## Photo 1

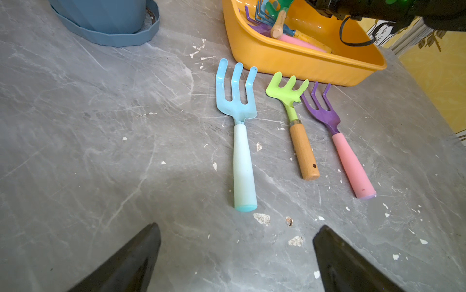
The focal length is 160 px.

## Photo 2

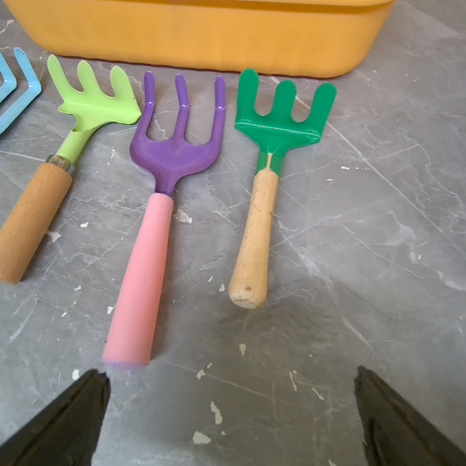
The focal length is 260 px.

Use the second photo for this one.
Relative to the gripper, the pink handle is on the left.
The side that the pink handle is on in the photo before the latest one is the right.
